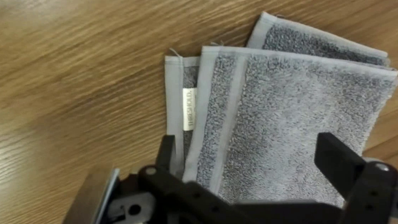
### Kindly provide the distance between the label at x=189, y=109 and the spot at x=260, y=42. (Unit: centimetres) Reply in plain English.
Approximately 9.0 centimeters.

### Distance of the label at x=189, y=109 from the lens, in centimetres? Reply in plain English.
I'd estimate 25.1 centimeters.

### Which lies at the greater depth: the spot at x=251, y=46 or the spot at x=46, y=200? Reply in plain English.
That would be the spot at x=46, y=200.

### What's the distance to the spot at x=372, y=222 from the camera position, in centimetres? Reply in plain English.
Looks like 7.4 centimeters.

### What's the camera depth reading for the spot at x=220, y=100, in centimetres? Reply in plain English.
Estimated at 24.4 centimeters.

